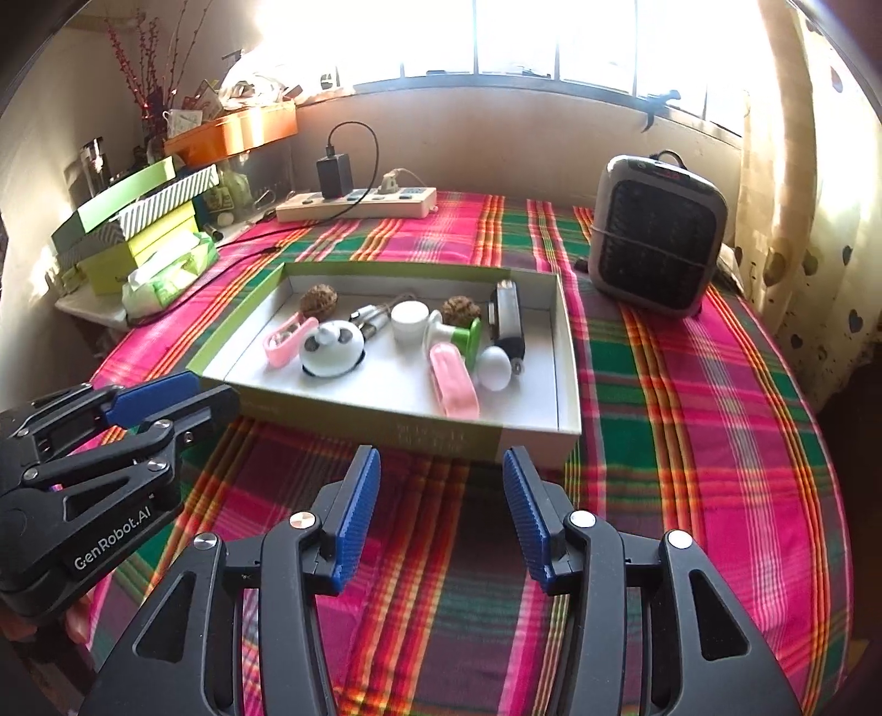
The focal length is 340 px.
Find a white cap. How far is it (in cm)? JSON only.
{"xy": [409, 323], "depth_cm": 23.0}
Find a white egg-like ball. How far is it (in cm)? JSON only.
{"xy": [495, 369], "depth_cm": 19.5}
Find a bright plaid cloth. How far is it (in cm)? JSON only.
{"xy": [689, 386], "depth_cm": 20.4}
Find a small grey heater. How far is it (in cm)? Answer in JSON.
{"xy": [656, 243], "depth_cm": 22.2}
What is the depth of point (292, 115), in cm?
48.1
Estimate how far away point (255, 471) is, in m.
0.173
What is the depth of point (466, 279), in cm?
26.0
